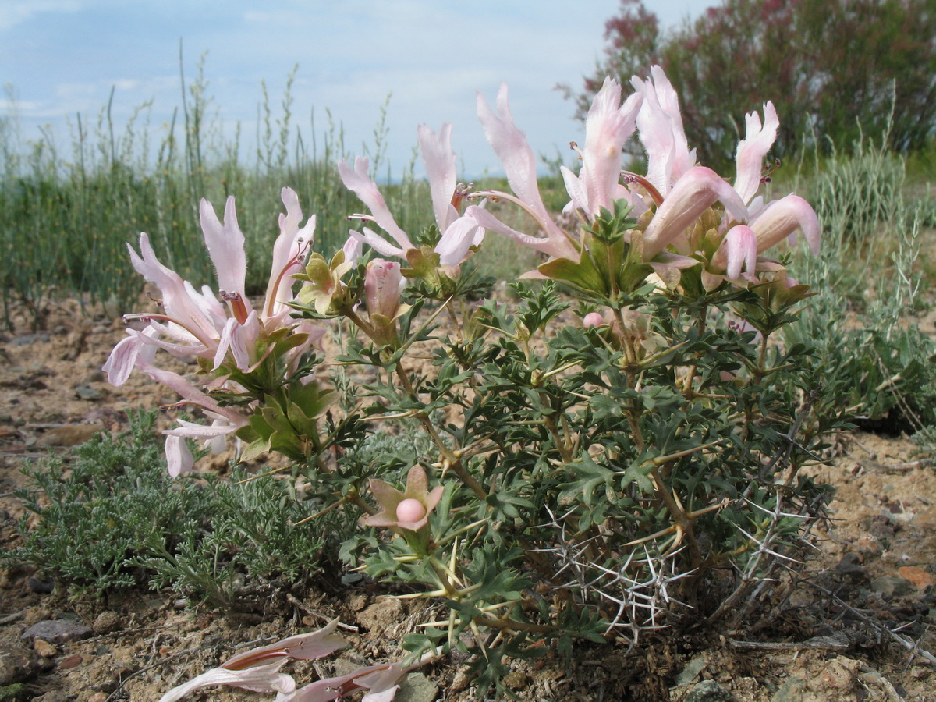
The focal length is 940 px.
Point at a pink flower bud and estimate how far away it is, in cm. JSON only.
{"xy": [383, 287], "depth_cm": 20.5}
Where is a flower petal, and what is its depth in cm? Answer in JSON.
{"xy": [689, 207], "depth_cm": 18.6}
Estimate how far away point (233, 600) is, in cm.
30.1
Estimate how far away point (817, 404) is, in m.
0.248
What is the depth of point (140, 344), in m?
0.214
